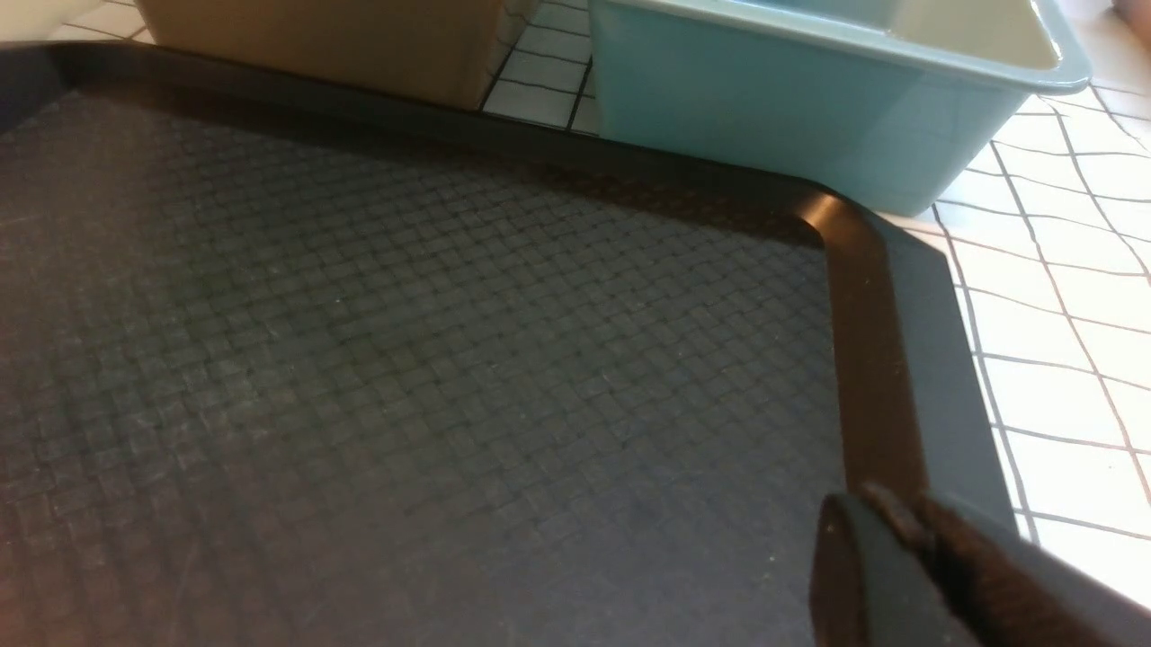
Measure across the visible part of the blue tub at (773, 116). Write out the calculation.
Real span ~ 17.1 cm
Opposite edges: (600, 108), (1018, 108)
Apparent span = 1018 - 600 = 418 px
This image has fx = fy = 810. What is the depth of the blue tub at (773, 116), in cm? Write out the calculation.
Depth = focal length * real span / apparent span = 810 * 17.1 / 418 = 33.1 cm
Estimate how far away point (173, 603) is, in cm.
21.3
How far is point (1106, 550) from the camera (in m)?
0.261
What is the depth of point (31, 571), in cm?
21.5
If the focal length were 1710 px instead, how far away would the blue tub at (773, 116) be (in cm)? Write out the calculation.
Depth = focal length * real span / apparent span = 1710 * 17.1 / 418 = 70.0 cm
